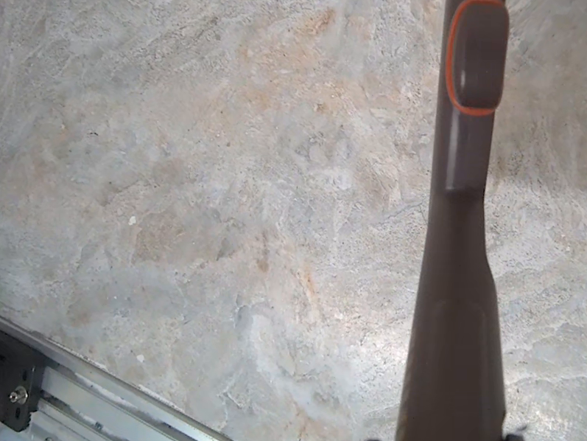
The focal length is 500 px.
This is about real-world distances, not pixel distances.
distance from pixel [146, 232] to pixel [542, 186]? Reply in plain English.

Just about 0.334 metres.

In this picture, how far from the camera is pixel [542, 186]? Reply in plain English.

0.290 metres, roughly.

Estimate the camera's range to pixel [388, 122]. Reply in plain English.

0.348 metres.

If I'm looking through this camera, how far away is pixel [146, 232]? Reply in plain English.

Depth: 0.478 metres.

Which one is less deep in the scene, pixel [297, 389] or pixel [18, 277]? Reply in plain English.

Looks like pixel [297, 389].

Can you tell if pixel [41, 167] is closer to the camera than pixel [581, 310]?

No.

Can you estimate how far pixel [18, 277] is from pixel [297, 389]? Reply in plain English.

They're about 0.316 metres apart.

